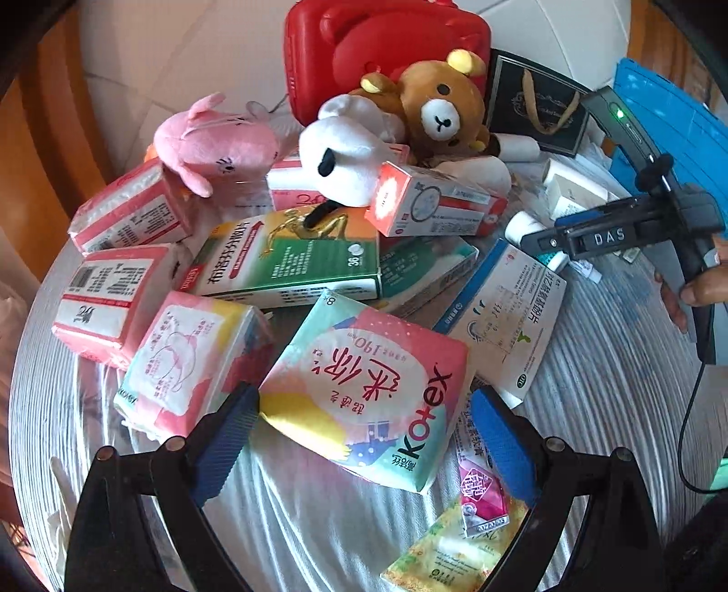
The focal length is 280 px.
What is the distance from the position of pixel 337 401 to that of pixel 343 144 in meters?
0.14

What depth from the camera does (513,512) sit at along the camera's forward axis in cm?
10.0

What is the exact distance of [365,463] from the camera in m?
0.10

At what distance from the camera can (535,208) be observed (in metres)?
0.27

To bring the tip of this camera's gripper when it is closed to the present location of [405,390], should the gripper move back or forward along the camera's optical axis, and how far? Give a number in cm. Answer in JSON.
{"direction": "back", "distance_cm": 2.0}

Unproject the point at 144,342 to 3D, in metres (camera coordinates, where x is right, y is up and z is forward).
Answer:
(-0.119, -0.018, 0.119)

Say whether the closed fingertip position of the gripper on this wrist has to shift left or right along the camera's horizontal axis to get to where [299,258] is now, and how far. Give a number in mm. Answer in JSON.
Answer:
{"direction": "left", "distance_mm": 37}

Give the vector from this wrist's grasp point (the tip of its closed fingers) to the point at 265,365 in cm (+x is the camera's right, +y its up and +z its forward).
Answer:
(-5.4, 0.3, 1.8)

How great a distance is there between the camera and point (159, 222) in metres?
0.20

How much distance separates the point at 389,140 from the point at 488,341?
0.21 meters

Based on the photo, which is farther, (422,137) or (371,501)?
(422,137)

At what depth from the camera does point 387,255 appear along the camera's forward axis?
190mm

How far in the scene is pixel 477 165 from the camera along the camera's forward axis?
221mm

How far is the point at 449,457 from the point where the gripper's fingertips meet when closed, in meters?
0.07

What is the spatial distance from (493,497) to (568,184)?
1.161ft

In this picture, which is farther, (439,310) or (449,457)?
(439,310)

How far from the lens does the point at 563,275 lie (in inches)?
8.35

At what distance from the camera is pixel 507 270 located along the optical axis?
0.19 m

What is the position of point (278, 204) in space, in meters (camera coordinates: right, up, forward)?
(-0.076, 0.095, 0.234)

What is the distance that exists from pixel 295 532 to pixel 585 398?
0.20 meters

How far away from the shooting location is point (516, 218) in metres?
0.21

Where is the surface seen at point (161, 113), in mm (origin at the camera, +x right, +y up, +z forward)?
(-436, 424, 376)

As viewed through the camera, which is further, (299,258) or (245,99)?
(245,99)

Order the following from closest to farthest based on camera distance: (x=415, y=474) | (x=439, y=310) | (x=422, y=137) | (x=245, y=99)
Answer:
(x=415, y=474), (x=439, y=310), (x=422, y=137), (x=245, y=99)

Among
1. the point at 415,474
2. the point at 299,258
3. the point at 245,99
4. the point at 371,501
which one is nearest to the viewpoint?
the point at 415,474

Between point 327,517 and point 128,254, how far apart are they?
0.22m

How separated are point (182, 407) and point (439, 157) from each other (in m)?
0.35
